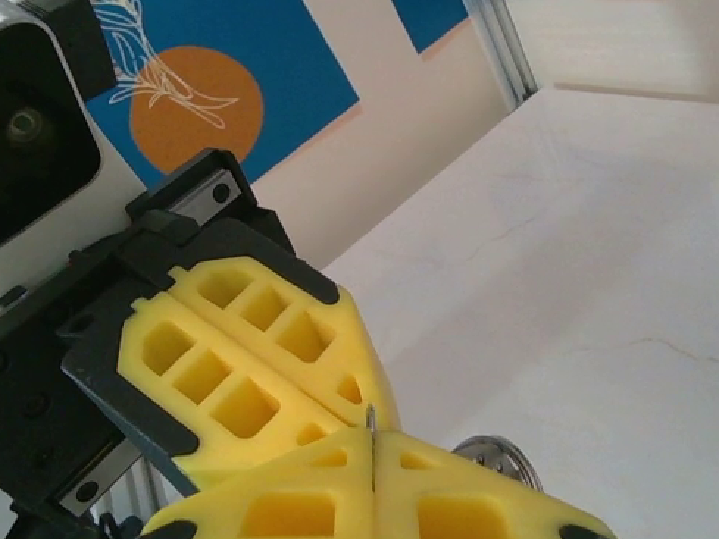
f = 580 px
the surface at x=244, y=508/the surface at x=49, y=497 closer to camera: The surface at x=244, y=508.
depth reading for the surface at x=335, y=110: 768mm.
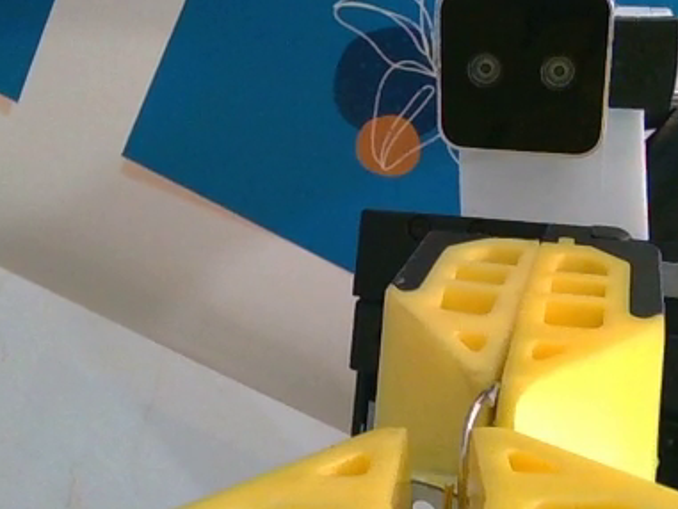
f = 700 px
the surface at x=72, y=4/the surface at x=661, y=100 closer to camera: The surface at x=661, y=100.
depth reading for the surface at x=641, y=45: 159mm.
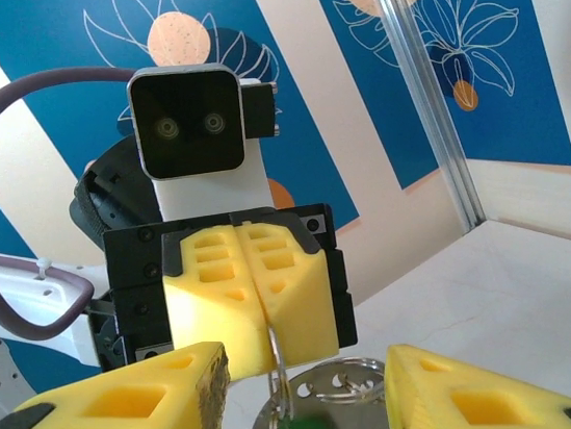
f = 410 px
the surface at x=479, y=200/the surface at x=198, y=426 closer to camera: The surface at x=198, y=426.
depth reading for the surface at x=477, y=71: 677mm.
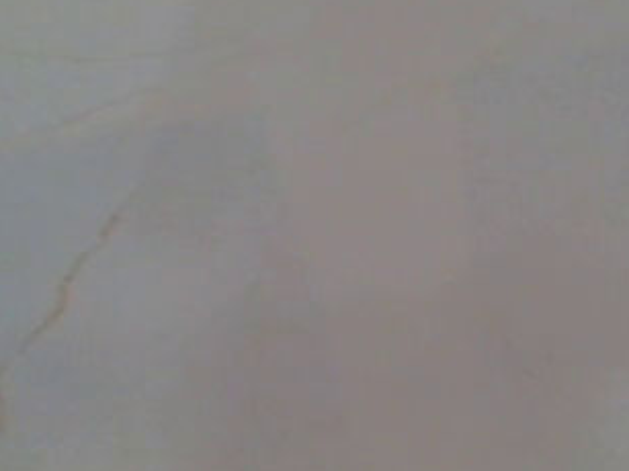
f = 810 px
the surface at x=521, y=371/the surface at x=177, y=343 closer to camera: The surface at x=521, y=371.
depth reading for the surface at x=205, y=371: 203mm.
